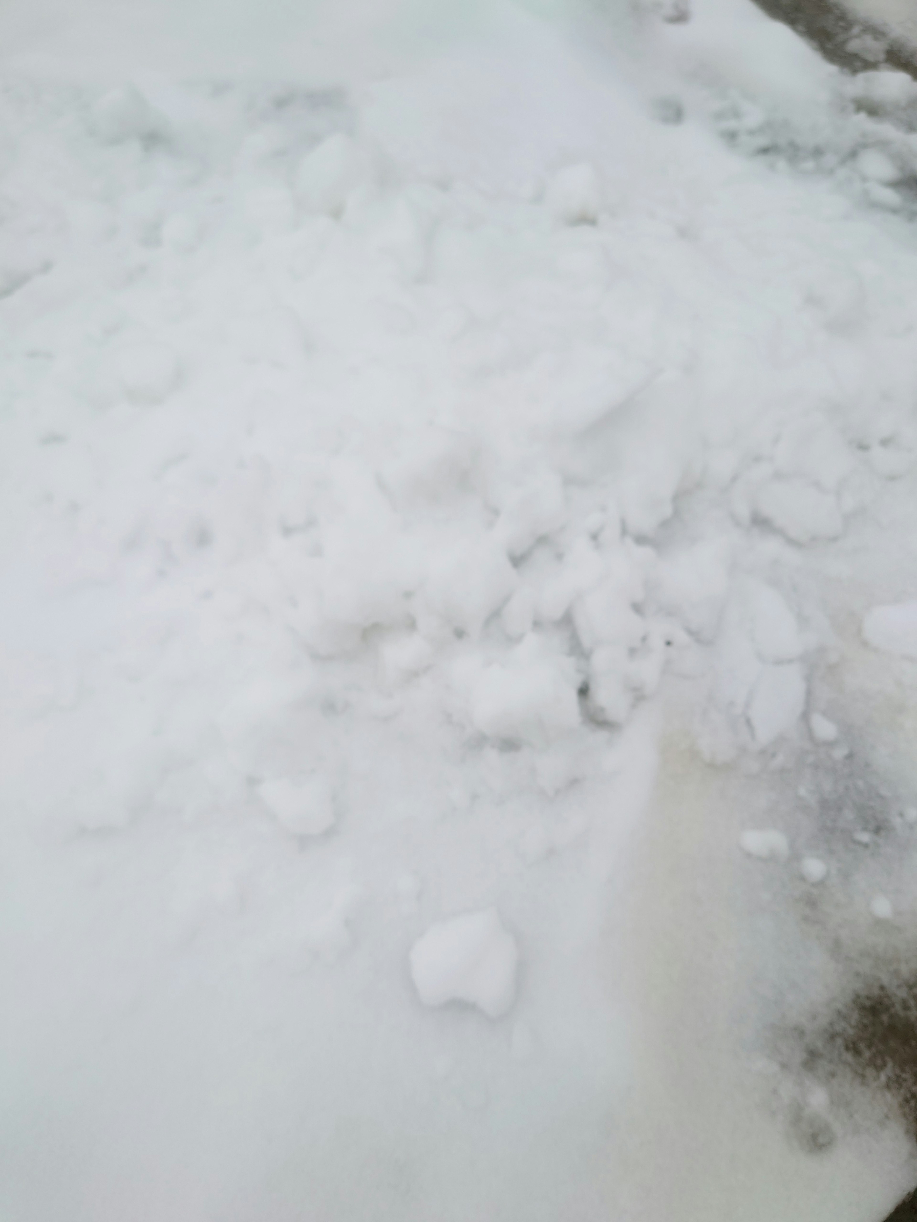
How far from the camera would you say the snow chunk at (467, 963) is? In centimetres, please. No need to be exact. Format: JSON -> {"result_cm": 108}
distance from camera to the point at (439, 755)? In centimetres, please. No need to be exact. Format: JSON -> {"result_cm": 120}
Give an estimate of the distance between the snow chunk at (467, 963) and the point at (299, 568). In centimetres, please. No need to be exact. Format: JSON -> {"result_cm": 47}
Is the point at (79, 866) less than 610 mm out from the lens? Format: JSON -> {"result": false}
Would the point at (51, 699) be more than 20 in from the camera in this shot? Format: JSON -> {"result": true}
